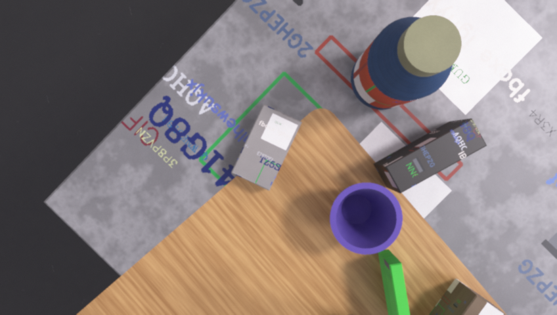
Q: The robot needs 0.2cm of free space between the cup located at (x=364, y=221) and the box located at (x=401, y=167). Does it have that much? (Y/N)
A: Y
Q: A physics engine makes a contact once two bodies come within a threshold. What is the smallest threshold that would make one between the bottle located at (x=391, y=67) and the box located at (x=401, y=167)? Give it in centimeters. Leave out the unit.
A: 3.1
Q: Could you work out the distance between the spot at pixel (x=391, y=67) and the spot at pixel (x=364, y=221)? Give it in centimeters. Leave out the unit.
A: 14.0
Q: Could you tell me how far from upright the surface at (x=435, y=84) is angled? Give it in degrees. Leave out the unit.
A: 27
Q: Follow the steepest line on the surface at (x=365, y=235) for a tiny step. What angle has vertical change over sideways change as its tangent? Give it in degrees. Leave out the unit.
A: 77
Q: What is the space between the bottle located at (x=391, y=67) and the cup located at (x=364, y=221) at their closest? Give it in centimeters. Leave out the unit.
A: 5.6
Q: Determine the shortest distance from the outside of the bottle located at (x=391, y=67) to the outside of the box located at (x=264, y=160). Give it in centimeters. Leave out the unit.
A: 4.9
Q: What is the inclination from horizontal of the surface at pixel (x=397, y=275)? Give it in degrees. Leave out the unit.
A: 0
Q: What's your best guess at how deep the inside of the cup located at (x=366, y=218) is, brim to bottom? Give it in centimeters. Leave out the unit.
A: 4.2
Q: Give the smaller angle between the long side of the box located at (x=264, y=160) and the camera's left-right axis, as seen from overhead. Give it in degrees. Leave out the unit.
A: 65
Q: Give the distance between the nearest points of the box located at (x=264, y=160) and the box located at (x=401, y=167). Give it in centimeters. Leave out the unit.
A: 6.6
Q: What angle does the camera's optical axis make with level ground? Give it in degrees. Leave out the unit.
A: 88
